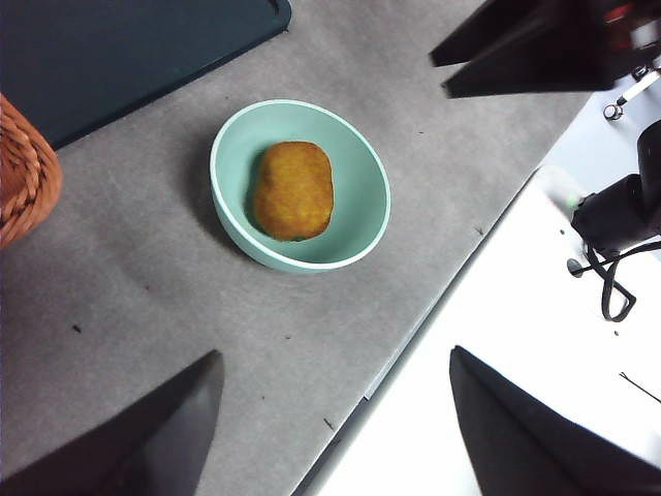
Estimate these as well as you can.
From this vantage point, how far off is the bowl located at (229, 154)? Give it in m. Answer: That's 0.306m.
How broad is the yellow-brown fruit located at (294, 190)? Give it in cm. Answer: Roughly 5.4cm.
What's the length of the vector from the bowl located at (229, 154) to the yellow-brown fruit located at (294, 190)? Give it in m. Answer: Close to 0.049m.
